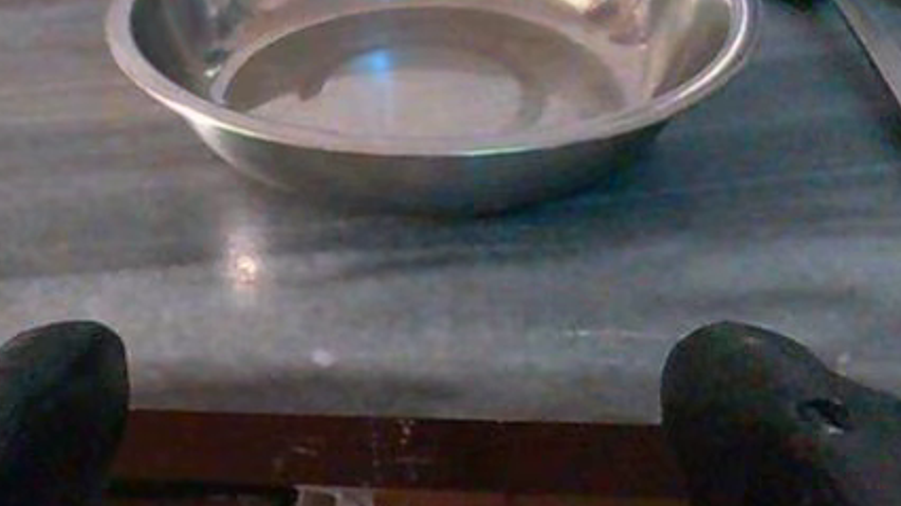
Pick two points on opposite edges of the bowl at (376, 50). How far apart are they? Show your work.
True size ≈ 13.3 cm
Endpoints: (111, 50), (749, 50)
Size in pixels = 749 − 111 = 638 px
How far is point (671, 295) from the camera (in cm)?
16.5
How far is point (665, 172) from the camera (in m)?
0.192
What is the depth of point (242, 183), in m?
0.197
